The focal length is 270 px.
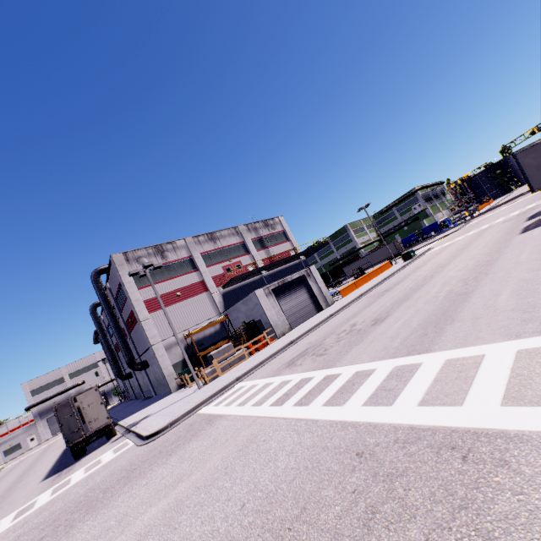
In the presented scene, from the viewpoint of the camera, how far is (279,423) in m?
7.74

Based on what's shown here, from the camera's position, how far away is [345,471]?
14.9 feet

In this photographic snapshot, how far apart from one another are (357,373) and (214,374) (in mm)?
14355

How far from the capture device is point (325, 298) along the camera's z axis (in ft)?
96.9

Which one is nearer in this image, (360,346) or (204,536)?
(204,536)

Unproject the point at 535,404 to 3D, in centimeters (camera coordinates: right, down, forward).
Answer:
(383, 194, 391)

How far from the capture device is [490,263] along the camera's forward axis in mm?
13211

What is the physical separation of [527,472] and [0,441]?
9521 centimetres

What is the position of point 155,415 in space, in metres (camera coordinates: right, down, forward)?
(-7.68, 9.72, 18.14)

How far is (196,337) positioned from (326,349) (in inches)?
753

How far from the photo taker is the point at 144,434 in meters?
14.2

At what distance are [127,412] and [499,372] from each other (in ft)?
112

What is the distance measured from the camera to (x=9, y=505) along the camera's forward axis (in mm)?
15547

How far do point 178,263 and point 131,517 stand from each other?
26.3 meters

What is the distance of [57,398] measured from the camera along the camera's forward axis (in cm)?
6988

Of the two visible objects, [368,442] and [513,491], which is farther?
[368,442]

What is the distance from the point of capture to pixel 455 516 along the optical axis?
3010 mm

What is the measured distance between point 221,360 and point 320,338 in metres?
8.76

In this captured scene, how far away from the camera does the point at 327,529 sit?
366 cm

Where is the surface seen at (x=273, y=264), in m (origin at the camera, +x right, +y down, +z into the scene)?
(0.37, -0.80, 34.16)

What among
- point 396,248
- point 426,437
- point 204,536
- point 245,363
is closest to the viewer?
point 426,437

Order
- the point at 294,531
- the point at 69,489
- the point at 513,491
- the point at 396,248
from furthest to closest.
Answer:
the point at 396,248, the point at 69,489, the point at 294,531, the point at 513,491

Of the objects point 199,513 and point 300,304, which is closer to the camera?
point 199,513
